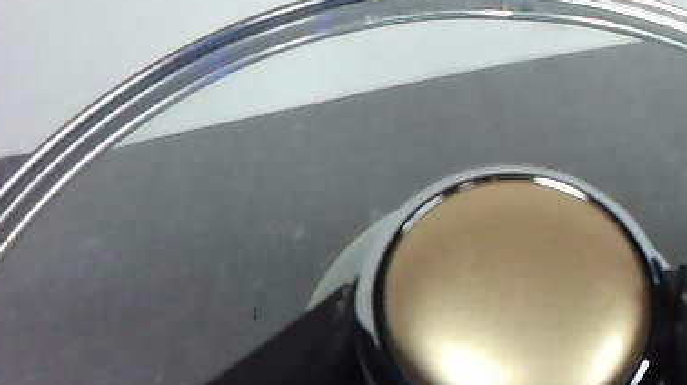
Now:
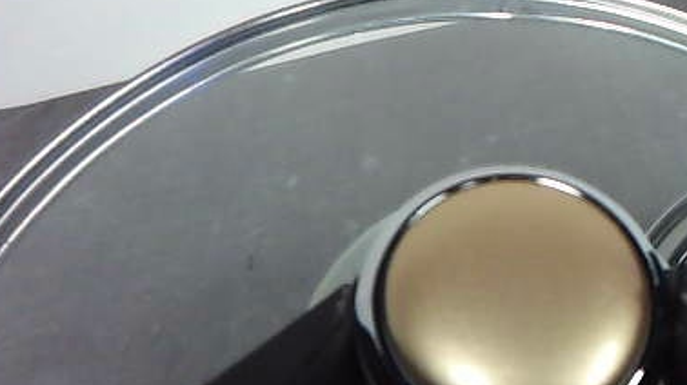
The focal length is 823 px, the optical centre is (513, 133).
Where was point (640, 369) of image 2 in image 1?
moved
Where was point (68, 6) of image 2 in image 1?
[87, 56]
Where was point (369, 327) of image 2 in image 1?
on the gripper
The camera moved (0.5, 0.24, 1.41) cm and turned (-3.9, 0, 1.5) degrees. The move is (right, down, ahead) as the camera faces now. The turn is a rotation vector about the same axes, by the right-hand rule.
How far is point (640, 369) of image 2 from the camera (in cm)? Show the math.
In image 1: it moved, so can't triangulate
Depth by eye ~ 10.1 cm
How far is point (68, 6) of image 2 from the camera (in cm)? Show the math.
In image 1: (87, 56)
Lens distortion: small
With the camera's turn undone = (87, 56) rotated by (3.9, 0, -1.5) degrees = (81, 10)
Parallax in x = 81 - 68 = 13 px
Pixels from centre = 81 - 513 = -432 px
Depth = (focal length * move right - pixels from centre * move ahead) / parallax = (823 * 0.5 - (-432) * 1.41) / 13 = (411.5 - (-609.12)) / 13 = 1020.62 / 13 = 78.5 cm
